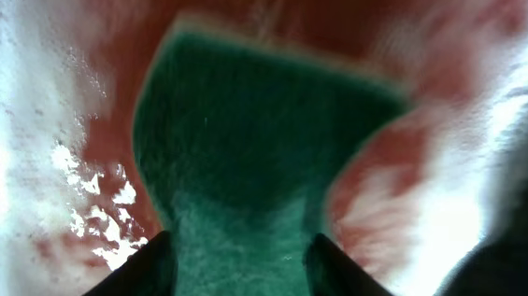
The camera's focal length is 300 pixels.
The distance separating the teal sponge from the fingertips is 0.04m.
